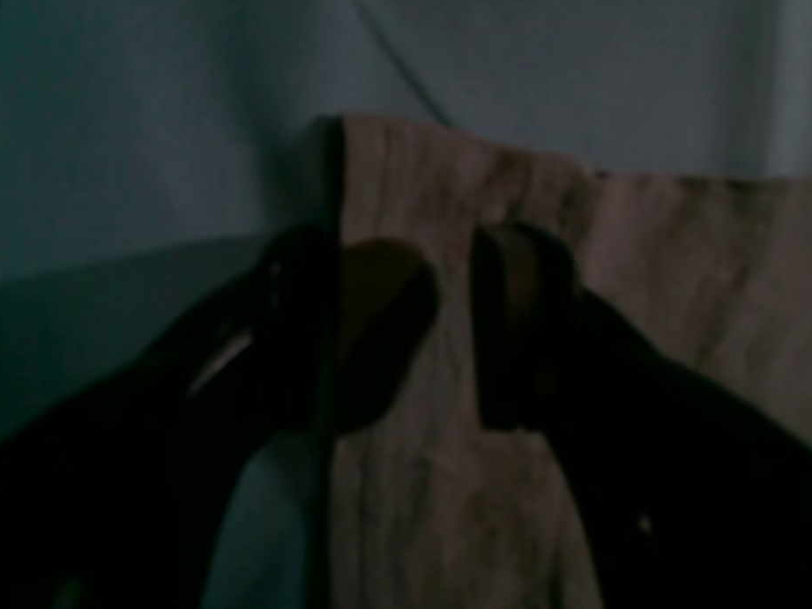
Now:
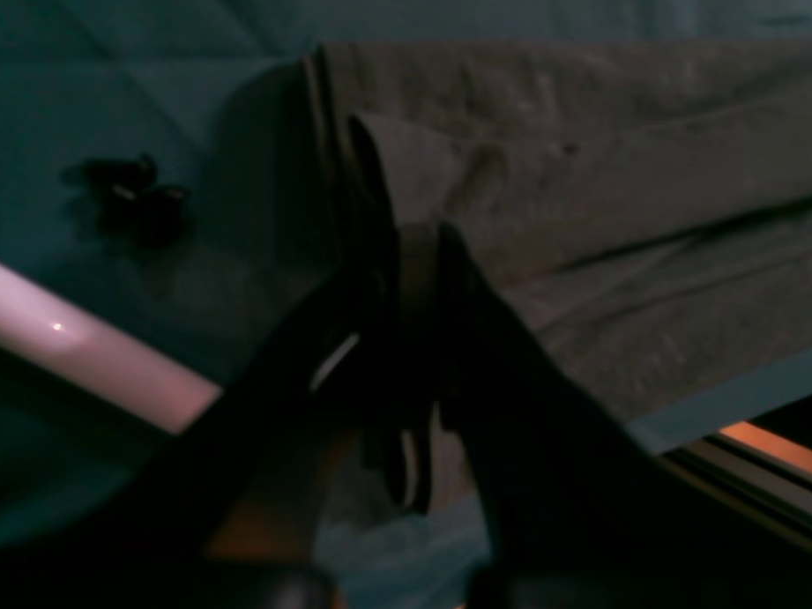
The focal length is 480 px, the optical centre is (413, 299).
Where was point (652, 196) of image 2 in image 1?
out of view
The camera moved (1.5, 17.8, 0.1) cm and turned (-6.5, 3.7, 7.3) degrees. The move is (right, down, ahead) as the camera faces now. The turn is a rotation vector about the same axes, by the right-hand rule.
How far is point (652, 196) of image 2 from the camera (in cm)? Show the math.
In image 1: out of view, so can't triangulate
Estimated depth ≈ 18.0 cm
